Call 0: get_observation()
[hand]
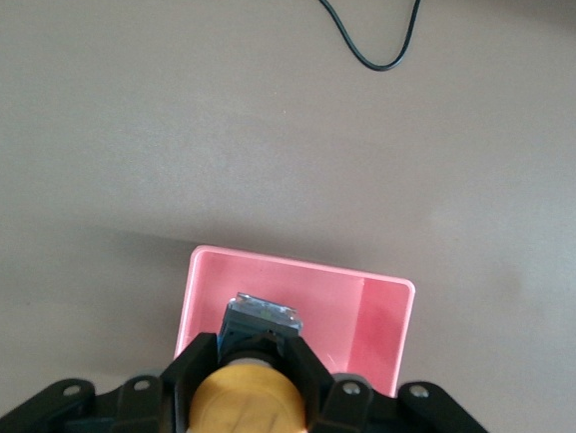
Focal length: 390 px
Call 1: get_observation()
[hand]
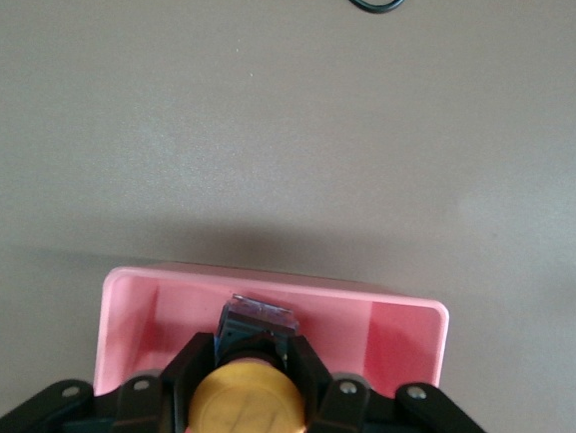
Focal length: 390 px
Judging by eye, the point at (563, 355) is 25.7 cm from the camera.
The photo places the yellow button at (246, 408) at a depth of 12.8 cm.
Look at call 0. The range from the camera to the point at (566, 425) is 35.5 cm.
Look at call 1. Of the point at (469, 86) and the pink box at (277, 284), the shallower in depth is the pink box at (277, 284).
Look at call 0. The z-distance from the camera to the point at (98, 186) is 28.8 cm.
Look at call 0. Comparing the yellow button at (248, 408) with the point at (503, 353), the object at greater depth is the point at (503, 353).
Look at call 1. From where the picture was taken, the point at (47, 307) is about 21.3 cm away.
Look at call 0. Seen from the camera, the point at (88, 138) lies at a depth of 28.5 cm.
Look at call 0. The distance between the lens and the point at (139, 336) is 29.6 cm.
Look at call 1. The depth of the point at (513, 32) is 24.5 cm.
